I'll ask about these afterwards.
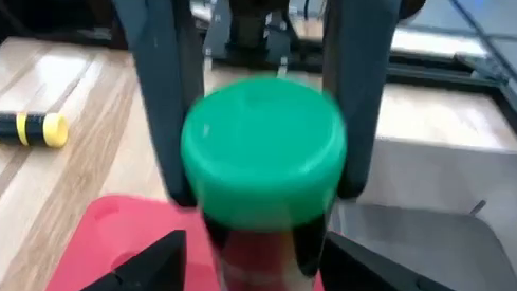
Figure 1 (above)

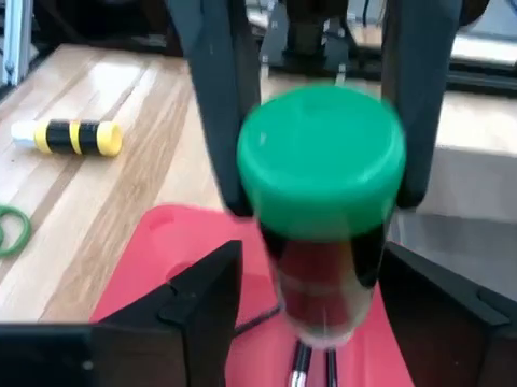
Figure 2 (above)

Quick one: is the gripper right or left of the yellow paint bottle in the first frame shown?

Right

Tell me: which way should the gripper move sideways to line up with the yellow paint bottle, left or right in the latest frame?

Left

